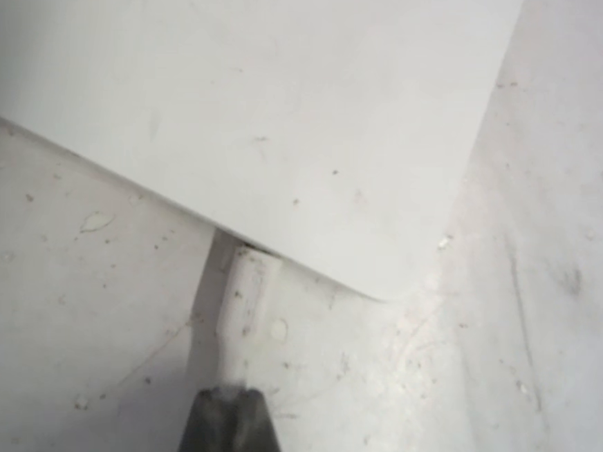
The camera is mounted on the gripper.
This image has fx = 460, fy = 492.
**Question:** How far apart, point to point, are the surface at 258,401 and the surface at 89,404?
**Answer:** ~3.8cm

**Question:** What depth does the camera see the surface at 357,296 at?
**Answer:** I'd say 11.2cm.

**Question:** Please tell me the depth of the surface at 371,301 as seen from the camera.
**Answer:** Maybe 11.3cm.

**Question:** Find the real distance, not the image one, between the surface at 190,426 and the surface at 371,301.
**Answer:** It's about 4.8cm.

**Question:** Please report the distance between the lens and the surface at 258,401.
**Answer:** Maybe 9.3cm.

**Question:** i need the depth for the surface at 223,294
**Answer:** 10.5cm from the camera.

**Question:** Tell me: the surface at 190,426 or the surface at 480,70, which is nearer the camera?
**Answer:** I'd say the surface at 190,426.

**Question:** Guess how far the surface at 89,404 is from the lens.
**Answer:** About 10.0cm.

